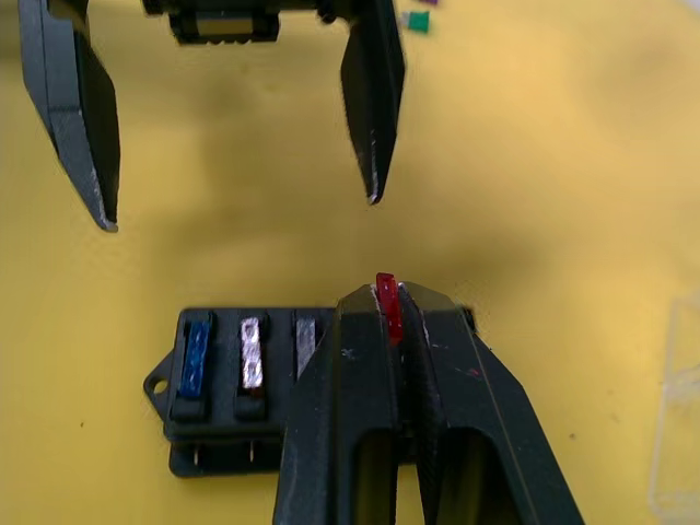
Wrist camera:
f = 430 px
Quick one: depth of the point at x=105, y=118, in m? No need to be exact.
0.12 metres
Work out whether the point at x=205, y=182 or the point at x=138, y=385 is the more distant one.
the point at x=205, y=182
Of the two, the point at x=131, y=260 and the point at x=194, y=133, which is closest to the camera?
the point at x=131, y=260
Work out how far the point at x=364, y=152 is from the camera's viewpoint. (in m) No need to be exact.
0.13 metres
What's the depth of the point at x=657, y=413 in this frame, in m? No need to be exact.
0.15 metres
